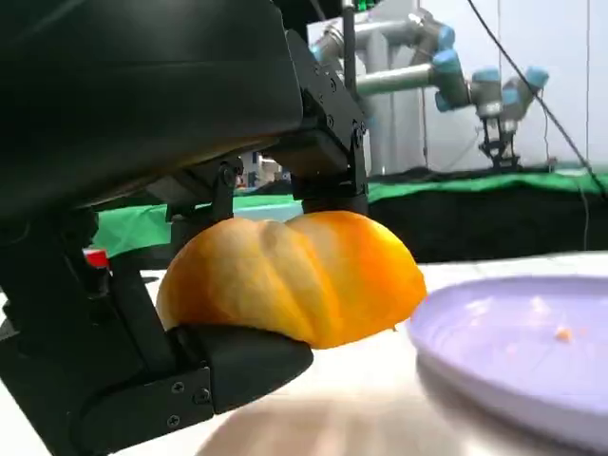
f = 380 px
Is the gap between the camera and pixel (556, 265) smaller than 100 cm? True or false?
True.

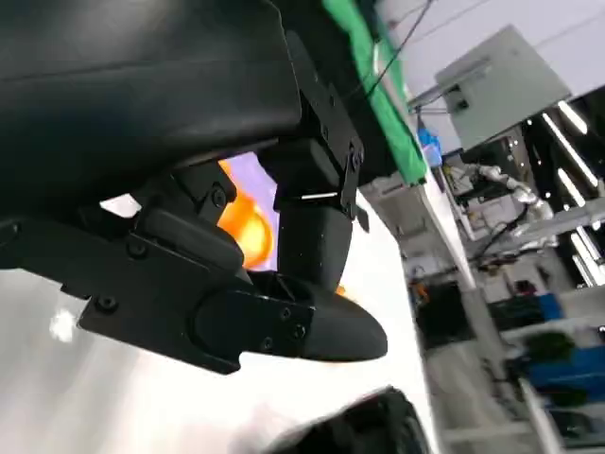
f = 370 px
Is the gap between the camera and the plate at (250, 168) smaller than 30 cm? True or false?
False.

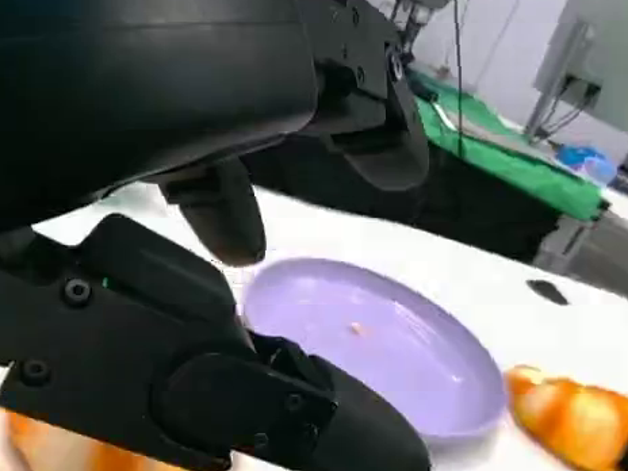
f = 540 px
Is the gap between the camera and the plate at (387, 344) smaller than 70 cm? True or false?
True.

